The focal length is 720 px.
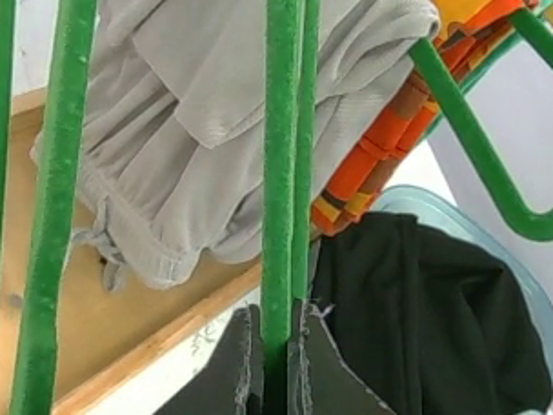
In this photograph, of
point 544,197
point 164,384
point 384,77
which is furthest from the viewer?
point 544,197

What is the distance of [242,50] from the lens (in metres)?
0.356

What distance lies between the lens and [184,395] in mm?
97

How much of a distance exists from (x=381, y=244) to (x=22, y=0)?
1.376 ft

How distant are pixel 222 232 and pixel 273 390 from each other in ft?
1.160

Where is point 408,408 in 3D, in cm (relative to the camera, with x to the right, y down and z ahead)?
(10.5, 16.1, 56.2)

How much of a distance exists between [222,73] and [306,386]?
28.2cm

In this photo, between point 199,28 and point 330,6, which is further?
point 199,28

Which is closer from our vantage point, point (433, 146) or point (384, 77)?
point (384, 77)

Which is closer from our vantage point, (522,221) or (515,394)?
(522,221)

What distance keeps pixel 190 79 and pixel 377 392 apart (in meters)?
0.322

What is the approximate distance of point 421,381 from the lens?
59.7 cm

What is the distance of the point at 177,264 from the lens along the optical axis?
1.530 ft

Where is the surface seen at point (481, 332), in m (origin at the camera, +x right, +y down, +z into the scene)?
(0.182, 0.111, 0.627)

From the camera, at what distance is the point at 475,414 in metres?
0.602

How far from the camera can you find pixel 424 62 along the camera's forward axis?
332mm

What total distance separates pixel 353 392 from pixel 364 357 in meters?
0.508

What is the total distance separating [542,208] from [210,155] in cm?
61.2

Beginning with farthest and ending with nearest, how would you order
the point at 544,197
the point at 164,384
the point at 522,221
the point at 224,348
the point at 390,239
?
the point at 544,197
the point at 390,239
the point at 164,384
the point at 522,221
the point at 224,348

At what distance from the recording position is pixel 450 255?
2.065ft

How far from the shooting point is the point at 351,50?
1.132 ft

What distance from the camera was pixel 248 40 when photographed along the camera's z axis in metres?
0.353

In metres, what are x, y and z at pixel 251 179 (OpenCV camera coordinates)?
(-0.014, -0.016, 0.417)
